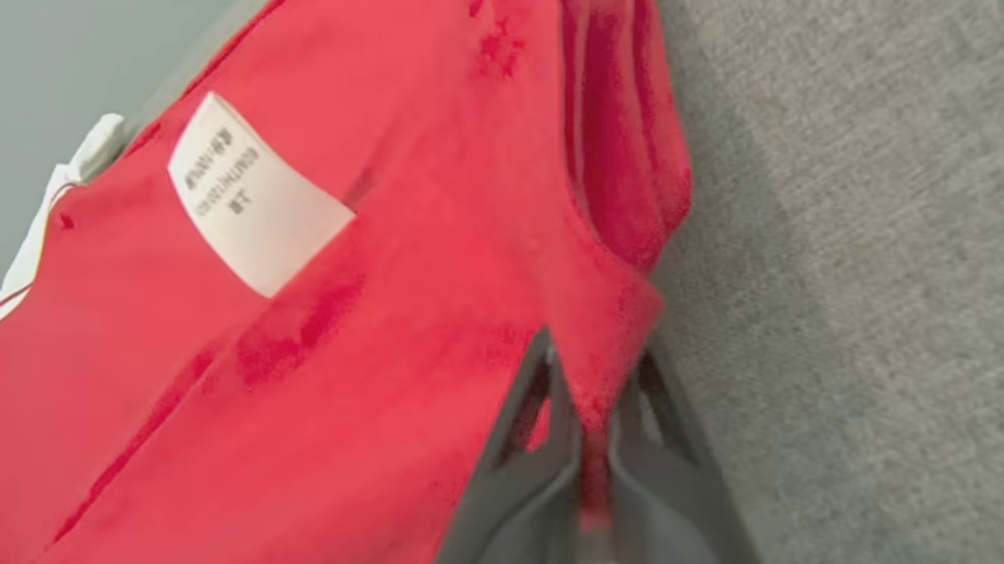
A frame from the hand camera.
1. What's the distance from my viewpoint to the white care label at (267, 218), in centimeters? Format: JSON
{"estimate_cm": 14.3}
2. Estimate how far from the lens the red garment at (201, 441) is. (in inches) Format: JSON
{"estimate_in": 7.0}
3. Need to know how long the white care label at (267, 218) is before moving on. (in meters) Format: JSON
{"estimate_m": 0.031}
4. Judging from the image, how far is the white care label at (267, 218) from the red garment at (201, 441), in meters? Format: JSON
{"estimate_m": 0.065}
